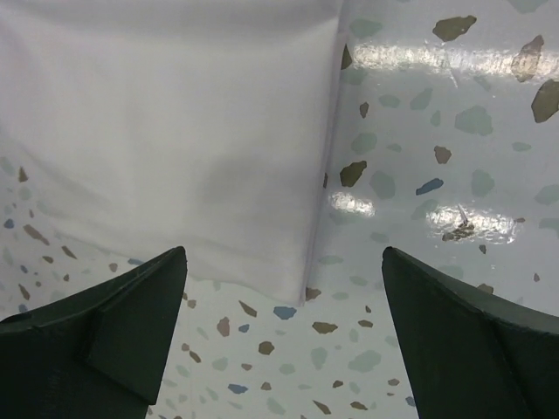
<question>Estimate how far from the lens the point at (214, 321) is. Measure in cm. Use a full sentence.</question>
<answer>The point at (214, 321) is at a depth of 29.1 centimetres.</answer>
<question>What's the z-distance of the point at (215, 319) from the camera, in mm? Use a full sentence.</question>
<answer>The point at (215, 319) sits 289 millimetres from the camera.</answer>
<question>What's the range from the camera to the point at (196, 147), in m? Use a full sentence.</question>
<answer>Along the camera's viewing axis, the point at (196, 147) is 0.241 metres out.</answer>
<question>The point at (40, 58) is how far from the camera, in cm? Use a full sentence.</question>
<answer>Along the camera's viewing axis, the point at (40, 58) is 25.6 centimetres out.</answer>
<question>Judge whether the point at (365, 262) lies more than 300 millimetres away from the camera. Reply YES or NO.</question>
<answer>NO</answer>
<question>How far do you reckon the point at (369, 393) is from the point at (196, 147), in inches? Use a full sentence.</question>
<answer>As the crow flies, the point at (369, 393) to the point at (196, 147) is 9.0 inches.</answer>
